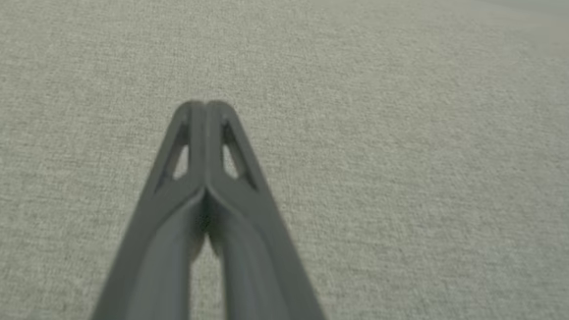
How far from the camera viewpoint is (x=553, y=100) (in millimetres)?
327

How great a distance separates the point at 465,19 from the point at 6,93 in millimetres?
349

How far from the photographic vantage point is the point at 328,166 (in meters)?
0.236

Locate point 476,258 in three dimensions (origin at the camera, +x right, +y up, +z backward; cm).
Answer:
(8.0, -4.0, -22.3)

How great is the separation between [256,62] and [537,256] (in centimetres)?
16.8

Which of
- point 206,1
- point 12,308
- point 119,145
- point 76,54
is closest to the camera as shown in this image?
point 12,308

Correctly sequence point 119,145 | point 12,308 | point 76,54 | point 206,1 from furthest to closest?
point 206,1, point 76,54, point 119,145, point 12,308

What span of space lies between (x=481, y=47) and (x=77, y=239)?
309 mm

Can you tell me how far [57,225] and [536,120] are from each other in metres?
0.269

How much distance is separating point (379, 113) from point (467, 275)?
0.094m

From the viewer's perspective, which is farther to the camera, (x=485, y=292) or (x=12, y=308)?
(x=485, y=292)

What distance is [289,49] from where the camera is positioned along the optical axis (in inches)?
11.92

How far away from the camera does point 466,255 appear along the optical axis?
223mm

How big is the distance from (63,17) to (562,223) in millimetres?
291

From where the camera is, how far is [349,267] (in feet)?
0.669

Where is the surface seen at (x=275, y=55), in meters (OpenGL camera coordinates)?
(-0.005, 0.065, -0.294)

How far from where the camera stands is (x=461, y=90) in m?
0.309

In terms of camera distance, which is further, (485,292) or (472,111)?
(472,111)

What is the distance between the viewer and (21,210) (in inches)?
7.08

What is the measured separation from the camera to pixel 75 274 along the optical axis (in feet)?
0.558

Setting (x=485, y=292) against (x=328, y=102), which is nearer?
(x=485, y=292)

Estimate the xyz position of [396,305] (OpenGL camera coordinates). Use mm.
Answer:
(41, -54, -200)

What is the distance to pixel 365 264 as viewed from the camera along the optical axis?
0.207 metres
